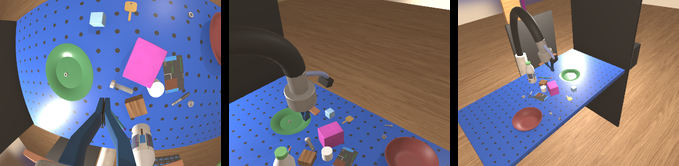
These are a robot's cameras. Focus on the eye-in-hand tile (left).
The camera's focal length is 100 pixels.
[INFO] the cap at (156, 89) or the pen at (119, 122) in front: The cap.
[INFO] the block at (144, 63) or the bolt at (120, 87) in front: The block.
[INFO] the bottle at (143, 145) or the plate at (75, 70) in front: The bottle.
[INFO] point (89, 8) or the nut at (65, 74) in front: Point (89, 8).
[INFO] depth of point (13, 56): 272 mm.
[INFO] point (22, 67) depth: 277 mm.
